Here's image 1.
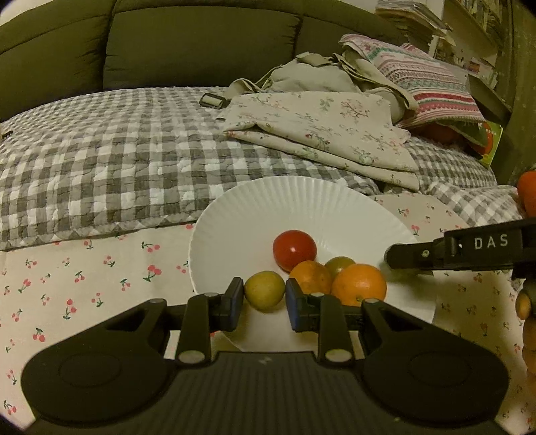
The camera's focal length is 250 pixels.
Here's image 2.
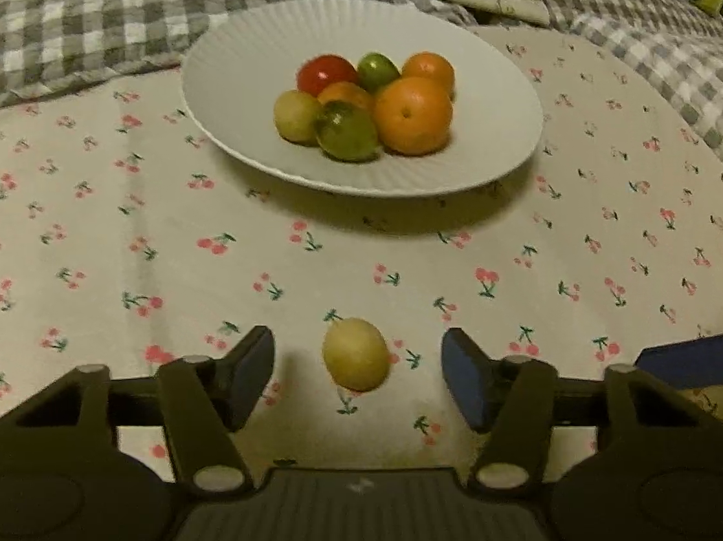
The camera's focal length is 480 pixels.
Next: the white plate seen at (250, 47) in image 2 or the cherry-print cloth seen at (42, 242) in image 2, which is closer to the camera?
The cherry-print cloth, I think.

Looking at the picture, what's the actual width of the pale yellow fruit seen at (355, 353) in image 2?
Around 25 mm across.

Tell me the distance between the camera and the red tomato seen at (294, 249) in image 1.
The camera is 202 mm from the red tomato seen at (294, 249) in image 1.

